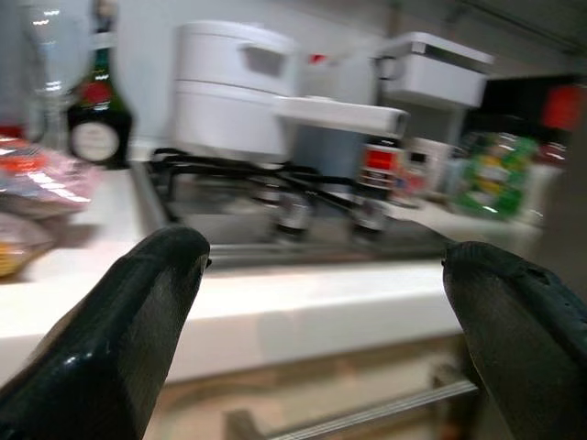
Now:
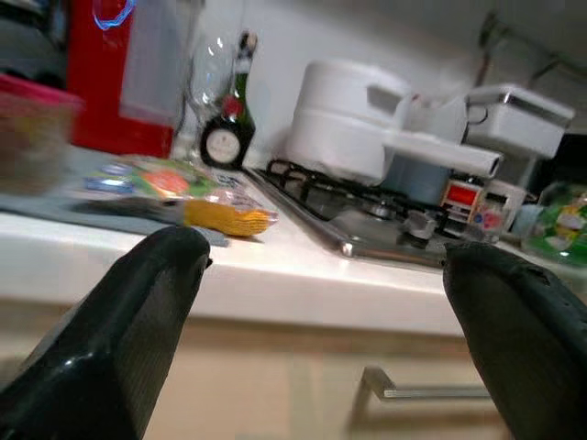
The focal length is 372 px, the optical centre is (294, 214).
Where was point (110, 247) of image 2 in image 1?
out of view
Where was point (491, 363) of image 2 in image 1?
on the gripper
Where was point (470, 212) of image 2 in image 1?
[390, 176]
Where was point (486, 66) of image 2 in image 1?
[397, 15]
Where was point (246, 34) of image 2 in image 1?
[99, 1]
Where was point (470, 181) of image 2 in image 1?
[387, 144]
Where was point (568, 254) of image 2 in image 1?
[494, 209]
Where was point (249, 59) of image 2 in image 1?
[112, 31]
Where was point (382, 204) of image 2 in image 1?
[270, 186]
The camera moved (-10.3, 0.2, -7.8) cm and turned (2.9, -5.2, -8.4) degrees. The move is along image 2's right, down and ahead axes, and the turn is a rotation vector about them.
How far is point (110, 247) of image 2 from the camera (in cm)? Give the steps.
In image 1: out of view, so can't triangulate
Estimated depth ≈ 20.8 cm
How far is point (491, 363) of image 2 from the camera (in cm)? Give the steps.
In image 1: it moves with the camera, so can't triangulate
Estimated depth ≈ 8.2 cm
